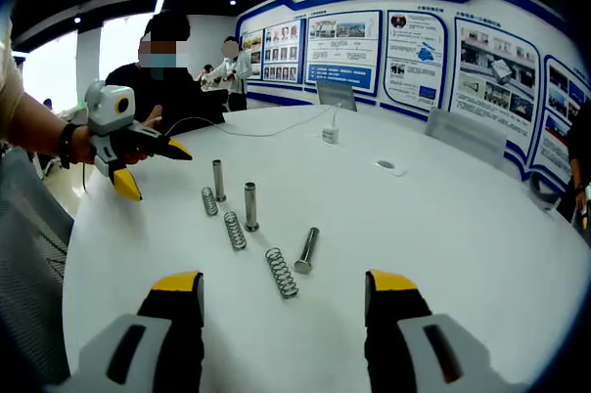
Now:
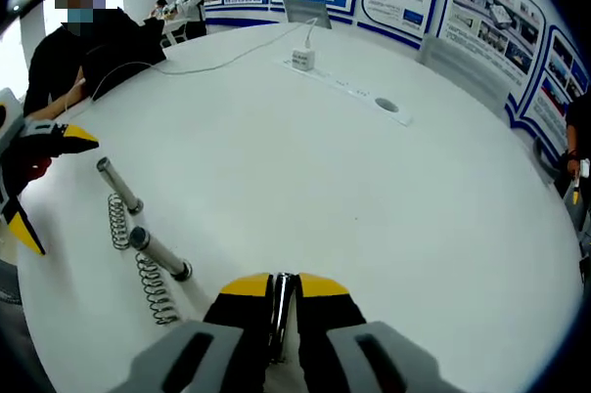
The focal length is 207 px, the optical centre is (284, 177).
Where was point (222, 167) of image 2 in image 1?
[279, 187]
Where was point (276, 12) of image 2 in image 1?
[309, 92]
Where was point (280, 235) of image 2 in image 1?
[312, 217]
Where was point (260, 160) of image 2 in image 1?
[301, 187]
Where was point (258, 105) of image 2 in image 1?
[299, 161]
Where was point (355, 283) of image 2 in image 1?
[354, 242]
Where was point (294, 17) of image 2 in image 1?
[324, 98]
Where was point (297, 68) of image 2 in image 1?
[326, 142]
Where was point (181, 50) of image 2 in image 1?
[236, 117]
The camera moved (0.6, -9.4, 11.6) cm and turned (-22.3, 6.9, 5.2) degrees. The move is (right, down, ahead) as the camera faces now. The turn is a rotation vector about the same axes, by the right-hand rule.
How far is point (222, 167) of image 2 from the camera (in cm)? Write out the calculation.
Match in image 1: (279, 187)
Lens distortion: small
Corrected for the turn = (279, 187) rotated by (22.3, -6.9, -5.2) degrees = (250, 105)
Parallax in y = 105 - 167 = -62 px
Pixels from centre = 105 - 177 = -72 px
Depth = (focal length * move down - pixels from centre * move ahead) / parallax = (207 * (-9.4) - (-72) * 11.6) / (-62) = (-1945.8 - (-835.2)) / (-62) = -1110.6 / (-62) = 17.9 cm
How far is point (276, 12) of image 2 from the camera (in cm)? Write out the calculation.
Match in image 1: (309, 92)
Lens distortion: too large to triangulate
Estimated depth ≈ 205.0 cm
